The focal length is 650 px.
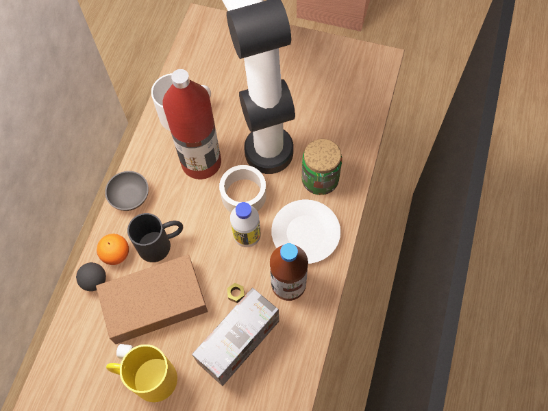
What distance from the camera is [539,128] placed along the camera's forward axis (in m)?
2.270

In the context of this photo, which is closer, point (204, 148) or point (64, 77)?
point (204, 148)

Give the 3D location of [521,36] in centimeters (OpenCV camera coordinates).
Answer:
(92.5, -63.1, 243.5)

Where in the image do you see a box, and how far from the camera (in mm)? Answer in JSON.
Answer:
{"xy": [237, 336], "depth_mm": 1167}

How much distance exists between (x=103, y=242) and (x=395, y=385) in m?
0.646

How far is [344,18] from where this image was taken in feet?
7.915

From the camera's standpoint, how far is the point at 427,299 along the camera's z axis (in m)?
1.155

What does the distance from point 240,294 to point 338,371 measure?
2.552ft

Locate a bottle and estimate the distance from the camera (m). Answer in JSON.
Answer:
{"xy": [245, 225], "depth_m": 1.244}

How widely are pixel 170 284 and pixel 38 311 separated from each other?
2.996 feet

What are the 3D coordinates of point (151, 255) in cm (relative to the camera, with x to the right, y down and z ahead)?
(-24.2, 10.0, 128.8)

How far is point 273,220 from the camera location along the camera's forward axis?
134.1cm

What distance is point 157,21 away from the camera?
2.494m

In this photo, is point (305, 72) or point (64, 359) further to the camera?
point (305, 72)

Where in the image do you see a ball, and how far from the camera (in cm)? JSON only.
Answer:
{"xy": [90, 276], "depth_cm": 125.5}

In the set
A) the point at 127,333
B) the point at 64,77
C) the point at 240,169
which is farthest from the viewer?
the point at 64,77

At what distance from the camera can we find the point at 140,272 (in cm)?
126.0

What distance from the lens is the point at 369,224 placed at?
213.1 centimetres

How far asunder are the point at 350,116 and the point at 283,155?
0.637 feet

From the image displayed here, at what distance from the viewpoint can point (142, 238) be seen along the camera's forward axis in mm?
1341
